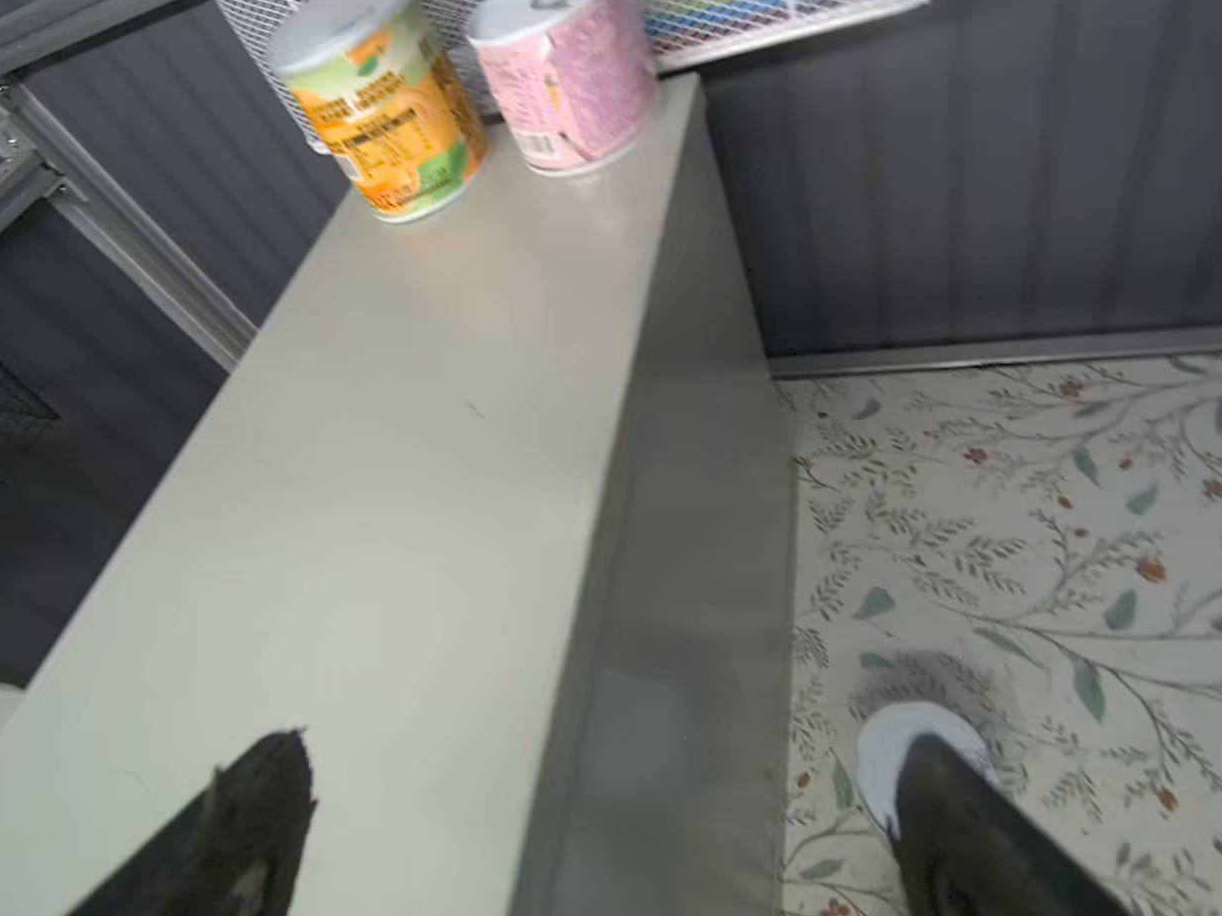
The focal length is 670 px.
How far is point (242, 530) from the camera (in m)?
0.251
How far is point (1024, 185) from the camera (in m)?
0.498
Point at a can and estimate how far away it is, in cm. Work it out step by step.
Position in the image: (360, 60)
Opposite edges: (321, 139), (446, 56)
Size in pixels = √((446 − 321)² + (139 − 56)²) = 150 px
Physical size ≈ 7.0 cm
Distance = focal length × physical size / size in pixels = 670 × 7.0 / 150 = 31.3 cm
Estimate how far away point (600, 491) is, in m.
0.202
